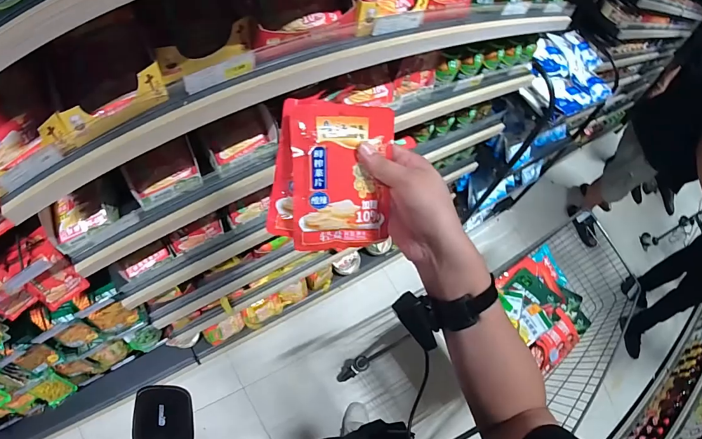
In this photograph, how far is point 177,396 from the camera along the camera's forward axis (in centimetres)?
34.6

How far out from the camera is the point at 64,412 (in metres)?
1.176

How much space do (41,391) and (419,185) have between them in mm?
1313

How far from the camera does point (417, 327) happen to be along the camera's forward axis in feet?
1.388

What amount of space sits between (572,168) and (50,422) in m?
3.306

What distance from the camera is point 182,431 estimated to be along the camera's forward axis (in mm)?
316

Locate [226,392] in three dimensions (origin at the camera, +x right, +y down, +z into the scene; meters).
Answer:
(-0.491, 0.682, 1.380)

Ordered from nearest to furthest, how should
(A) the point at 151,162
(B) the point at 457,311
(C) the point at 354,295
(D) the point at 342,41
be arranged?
(B) the point at 457,311, (D) the point at 342,41, (A) the point at 151,162, (C) the point at 354,295

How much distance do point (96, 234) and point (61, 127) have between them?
0.820ft

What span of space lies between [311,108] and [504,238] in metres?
1.925

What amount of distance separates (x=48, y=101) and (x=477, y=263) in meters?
0.541

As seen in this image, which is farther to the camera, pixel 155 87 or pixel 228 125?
pixel 228 125

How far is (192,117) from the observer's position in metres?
0.469

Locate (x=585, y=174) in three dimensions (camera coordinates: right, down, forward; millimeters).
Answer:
(1639, -359, 2352)

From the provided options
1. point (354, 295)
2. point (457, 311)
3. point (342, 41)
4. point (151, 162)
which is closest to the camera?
point (457, 311)

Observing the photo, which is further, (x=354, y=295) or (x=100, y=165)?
(x=354, y=295)

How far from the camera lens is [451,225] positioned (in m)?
0.389

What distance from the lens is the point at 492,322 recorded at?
394 mm

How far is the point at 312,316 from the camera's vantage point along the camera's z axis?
155.5 centimetres

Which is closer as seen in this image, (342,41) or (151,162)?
(342,41)

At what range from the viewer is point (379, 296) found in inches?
63.26

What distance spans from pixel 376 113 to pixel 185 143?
1.184 ft

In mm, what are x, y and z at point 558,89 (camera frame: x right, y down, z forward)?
(658, -423, 1058)
